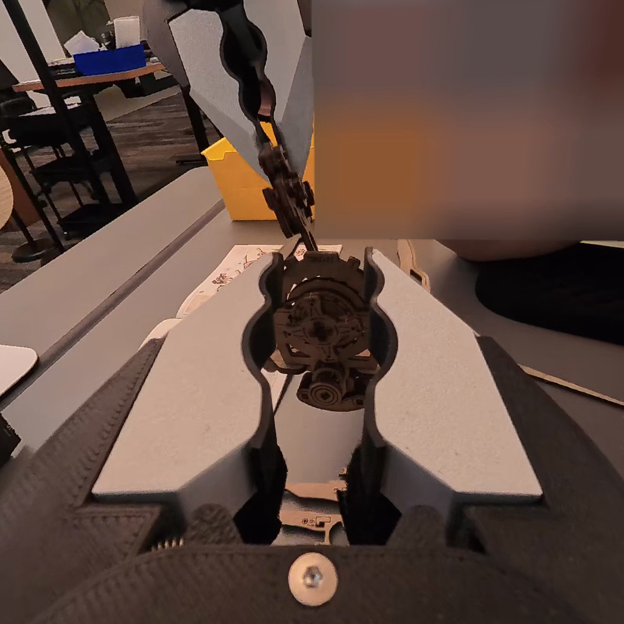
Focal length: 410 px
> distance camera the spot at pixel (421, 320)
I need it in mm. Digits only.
99
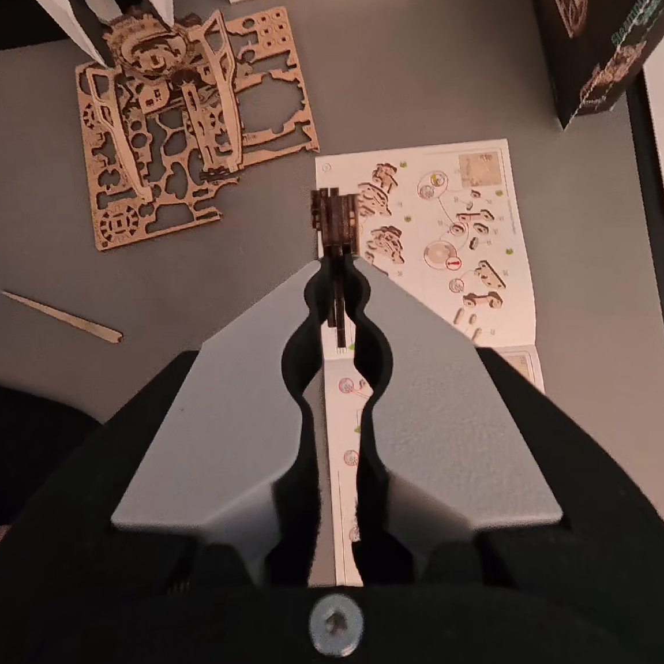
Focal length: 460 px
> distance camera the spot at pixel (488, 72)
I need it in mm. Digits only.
332
